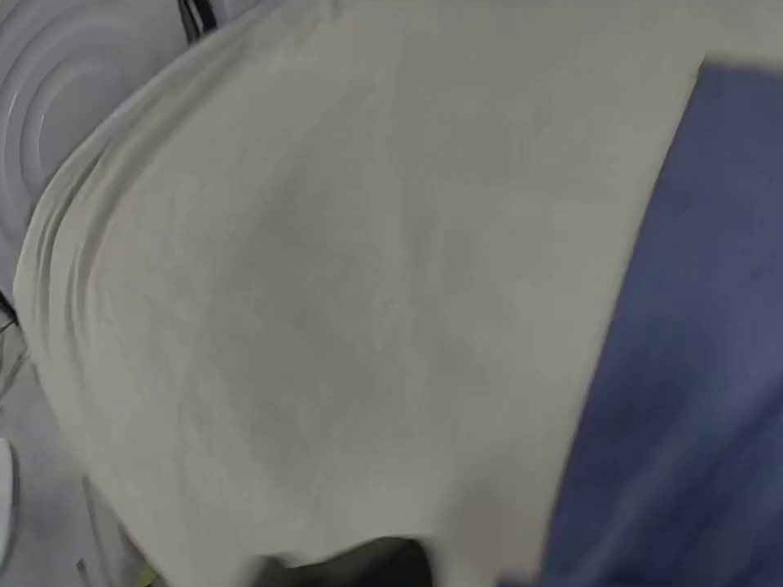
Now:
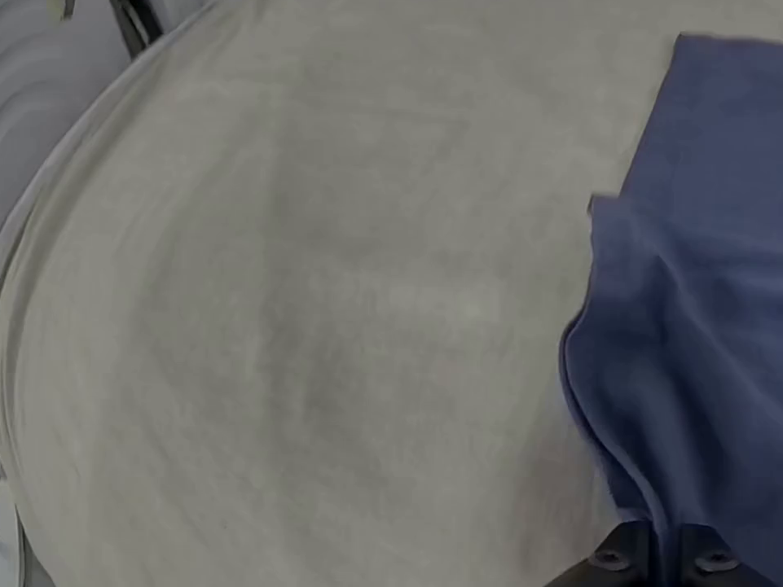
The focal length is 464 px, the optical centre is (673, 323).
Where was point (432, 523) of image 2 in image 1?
[540, 338]
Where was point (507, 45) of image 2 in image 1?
[571, 59]
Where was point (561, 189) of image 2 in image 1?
[623, 156]
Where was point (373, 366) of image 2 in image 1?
[495, 247]
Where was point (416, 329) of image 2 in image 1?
[527, 228]
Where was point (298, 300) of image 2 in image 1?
[429, 208]
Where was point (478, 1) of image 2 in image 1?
[541, 24]
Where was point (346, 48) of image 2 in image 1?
[434, 48]
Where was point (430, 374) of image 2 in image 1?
[539, 253]
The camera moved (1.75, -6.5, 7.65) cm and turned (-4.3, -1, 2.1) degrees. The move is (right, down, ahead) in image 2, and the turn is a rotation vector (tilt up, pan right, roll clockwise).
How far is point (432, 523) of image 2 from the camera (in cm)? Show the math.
In image 1: (540, 338)
Lens distortion: too large to triangulate
Depth by eye ~ 11.6 cm
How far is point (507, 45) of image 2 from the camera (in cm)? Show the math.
In image 1: (571, 59)
Lens distortion: too large to triangulate
Depth by eye ~ 24.7 cm
